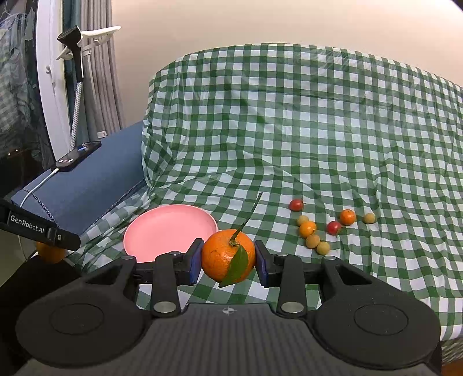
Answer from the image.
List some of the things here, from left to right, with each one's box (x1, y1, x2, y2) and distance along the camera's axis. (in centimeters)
- blue sofa armrest: [12, 121, 146, 235]; 36.9 cm
- black remote control: [51, 141, 101, 172]; 40.0 cm
- green checkered cloth: [69, 44, 463, 339]; 59.2 cm
- grey curtain: [80, 0, 124, 135]; 90.5 cm
- pink plate: [123, 204, 217, 263]; 45.3 cm
- small orange fruit: [202, 229, 256, 283]; 11.6 cm
- red cherry tomato: [289, 199, 304, 211]; 50.0 cm
- small orange fruit: [299, 220, 317, 238]; 41.8 cm
- small yellow-brown fruit: [306, 234, 320, 249]; 39.6 cm
- small yellow-brown fruit: [316, 242, 330, 255]; 37.6 cm
- red cherry tomato: [326, 221, 342, 236]; 42.1 cm
- small orange fruit: [339, 209, 356, 226]; 43.7 cm
- small yellow-brown fruit: [363, 213, 376, 224]; 43.8 cm

